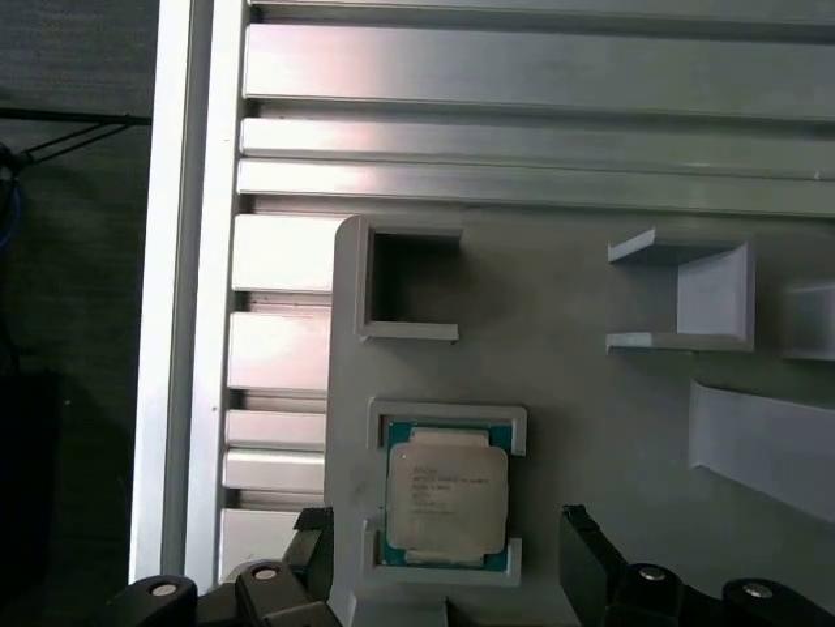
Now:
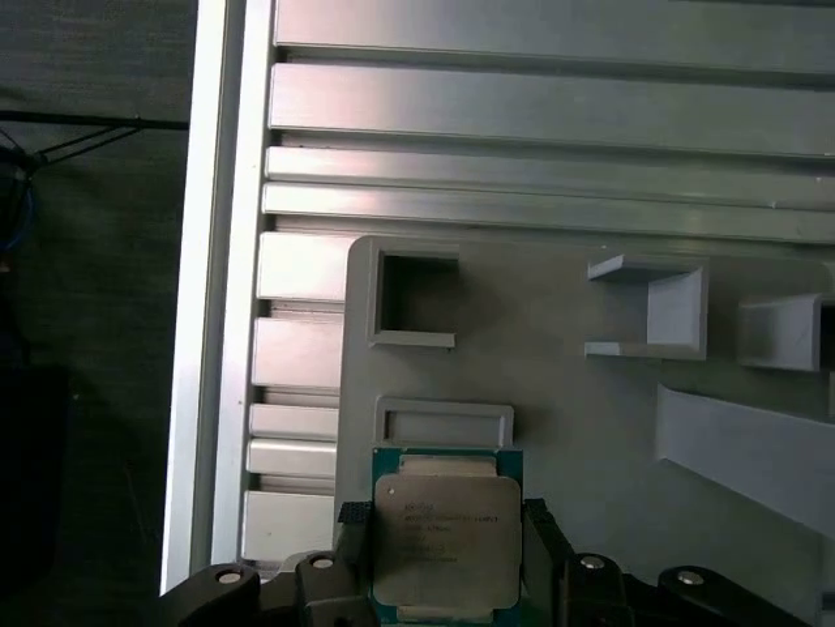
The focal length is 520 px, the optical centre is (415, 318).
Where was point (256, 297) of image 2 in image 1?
[231, 288]
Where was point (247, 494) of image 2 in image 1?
[224, 512]
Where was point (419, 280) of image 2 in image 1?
[416, 265]
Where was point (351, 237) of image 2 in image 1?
[338, 218]
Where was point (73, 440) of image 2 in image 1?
[66, 447]
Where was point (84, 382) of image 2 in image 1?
[75, 387]
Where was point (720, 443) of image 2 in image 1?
[774, 449]
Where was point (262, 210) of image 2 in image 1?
[237, 190]
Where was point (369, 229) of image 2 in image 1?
[358, 208]
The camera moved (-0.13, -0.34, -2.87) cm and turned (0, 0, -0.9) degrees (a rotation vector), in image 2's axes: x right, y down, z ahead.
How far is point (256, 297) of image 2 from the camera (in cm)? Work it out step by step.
Same point in image 1: (231, 288)
Lens distortion: small
Corrected for the turn = (231, 288) rotated by (0, 0, 0.9) degrees = (231, 285)
Disparity in x = 231 - 256 = -25 px
Pixels from centre = 231 - 415 = -184 px
Depth = (focal length · move right - pixels from centre · move ahead) / disparity = (520 · (-0.13) - (-184) · (-2.87)) / (-25) = (-67.6 - 528.08) / (-25) = -595.68 / (-25) = 23.8 cm
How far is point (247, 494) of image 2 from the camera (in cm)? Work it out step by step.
Same point in image 1: (224, 512)
Lens distortion: small
Corrected for the turn = (224, 512) rotated by (0, 0, 0.9) degrees = (221, 509)
Disparity in x = 221 - 247 = -26 px
Pixels from centre = 221 - 415 = -194 px
Depth = (focal length · move right - pixels from centre · move ahead) / disparity = (520 · (-0.13) - (-194) · (-2.87)) / (-26) = (-67.6 - 556.78) / (-26) = -624.38 / (-26) = 24.0 cm
